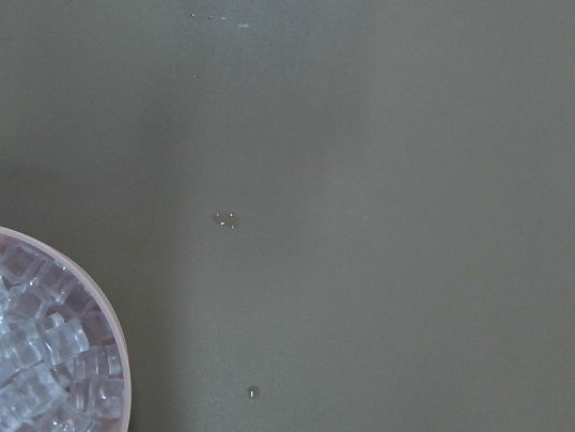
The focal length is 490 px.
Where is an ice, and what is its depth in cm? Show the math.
Location: (66, 340)
Opposite edges: (48, 349), (83, 334)
Apparent size = sqrt((83 - 48)**2 + (349 - 334)**2) = 38 px
Physical size ~ 2.4 cm
Depth = focal length * physical size / apparent size = 490 * 2.4 / 38 = 30.9 cm
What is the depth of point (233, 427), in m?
0.380
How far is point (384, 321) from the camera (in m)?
0.388
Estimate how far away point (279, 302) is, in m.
0.385
